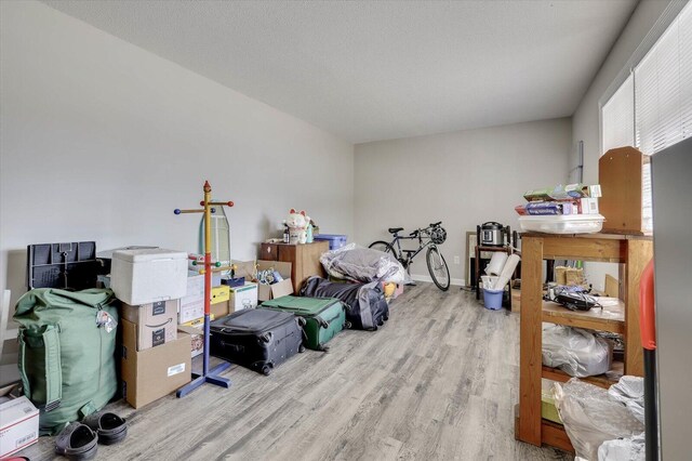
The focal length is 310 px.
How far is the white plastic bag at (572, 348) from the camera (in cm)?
145.4
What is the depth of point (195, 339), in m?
2.436
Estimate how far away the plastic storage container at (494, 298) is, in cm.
369.3
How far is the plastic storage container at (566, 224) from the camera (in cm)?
135.5
